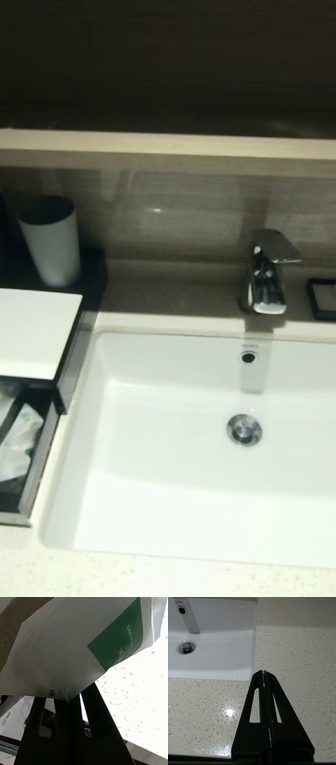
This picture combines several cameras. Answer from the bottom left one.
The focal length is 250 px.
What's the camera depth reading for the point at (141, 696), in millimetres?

245

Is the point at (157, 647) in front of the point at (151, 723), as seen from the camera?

Yes

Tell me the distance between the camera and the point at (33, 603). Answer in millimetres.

188

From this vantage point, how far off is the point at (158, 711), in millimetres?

256

